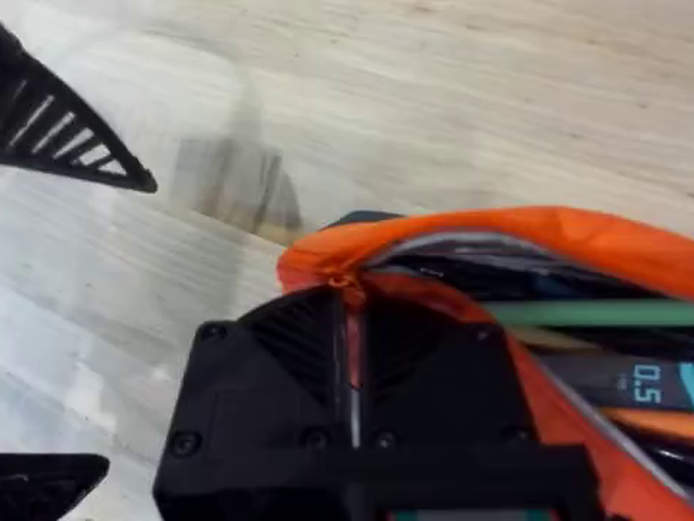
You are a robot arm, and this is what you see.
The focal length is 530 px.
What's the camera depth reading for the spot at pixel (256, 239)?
Roughly 29.4 cm.
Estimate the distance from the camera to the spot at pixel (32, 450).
Roughly 31.8 cm.
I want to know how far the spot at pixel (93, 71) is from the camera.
Roughly 33.7 cm.
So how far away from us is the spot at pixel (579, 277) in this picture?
Roughly 21.1 cm.
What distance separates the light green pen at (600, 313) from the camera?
Roughly 20.6 cm.
